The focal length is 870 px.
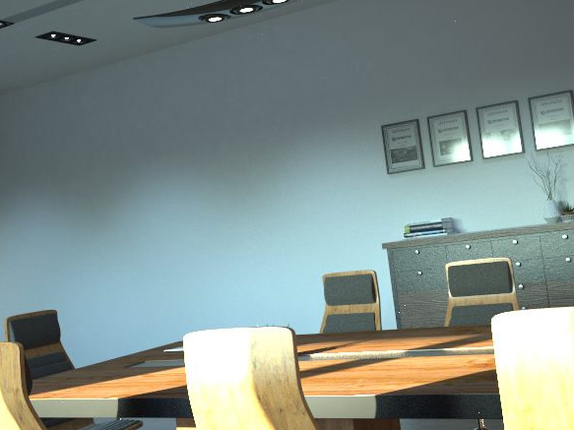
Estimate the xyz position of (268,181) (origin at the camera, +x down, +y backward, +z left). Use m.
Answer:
(-0.36, -9.30, 0.20)

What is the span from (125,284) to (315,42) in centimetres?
368

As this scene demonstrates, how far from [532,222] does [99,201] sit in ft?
16.9

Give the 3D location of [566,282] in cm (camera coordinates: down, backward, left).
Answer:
(54, -712, -224)

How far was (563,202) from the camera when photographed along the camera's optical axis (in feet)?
25.7

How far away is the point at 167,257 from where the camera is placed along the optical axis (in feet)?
32.8

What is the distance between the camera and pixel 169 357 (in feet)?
15.9

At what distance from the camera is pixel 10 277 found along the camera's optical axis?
11.3 metres

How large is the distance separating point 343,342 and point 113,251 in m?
6.27

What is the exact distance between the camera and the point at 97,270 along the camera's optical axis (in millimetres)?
10536

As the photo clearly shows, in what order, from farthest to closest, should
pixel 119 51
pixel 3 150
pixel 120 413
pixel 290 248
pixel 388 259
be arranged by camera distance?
pixel 3 150 > pixel 119 51 > pixel 290 248 > pixel 388 259 > pixel 120 413

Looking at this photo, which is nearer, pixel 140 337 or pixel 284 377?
pixel 284 377

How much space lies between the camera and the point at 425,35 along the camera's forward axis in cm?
839

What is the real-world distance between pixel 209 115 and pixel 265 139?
777 mm

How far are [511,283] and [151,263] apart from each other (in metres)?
5.83

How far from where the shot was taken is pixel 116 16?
27.4ft

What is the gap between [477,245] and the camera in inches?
294

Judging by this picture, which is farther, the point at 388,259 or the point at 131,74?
the point at 131,74

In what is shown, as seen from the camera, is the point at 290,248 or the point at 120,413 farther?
the point at 290,248

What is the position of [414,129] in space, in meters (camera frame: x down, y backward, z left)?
(-0.83, -8.46, -1.22)

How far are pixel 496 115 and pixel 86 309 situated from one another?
5.50 metres

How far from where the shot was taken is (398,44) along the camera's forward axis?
8.53 m

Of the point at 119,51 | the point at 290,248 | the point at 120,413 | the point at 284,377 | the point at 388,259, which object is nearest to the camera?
the point at 284,377
